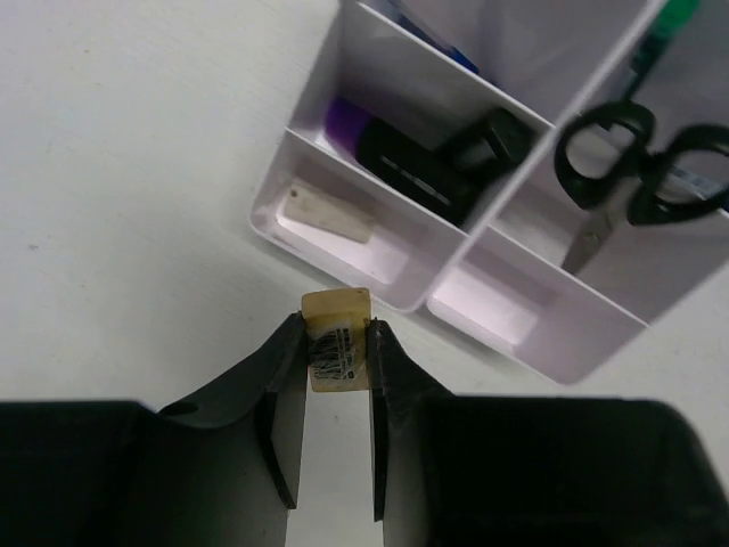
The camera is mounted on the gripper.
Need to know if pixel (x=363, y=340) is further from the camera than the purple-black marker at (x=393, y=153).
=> no
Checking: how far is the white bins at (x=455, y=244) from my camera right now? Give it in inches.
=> approximately 8.1 inches
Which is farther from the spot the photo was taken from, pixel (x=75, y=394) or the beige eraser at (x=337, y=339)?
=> pixel (x=75, y=394)
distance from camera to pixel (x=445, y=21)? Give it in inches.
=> approximately 10.4 inches
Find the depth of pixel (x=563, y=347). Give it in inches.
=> approximately 10.0 inches
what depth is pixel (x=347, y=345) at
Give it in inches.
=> approximately 5.4 inches
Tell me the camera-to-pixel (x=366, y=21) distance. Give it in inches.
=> approximately 6.6 inches
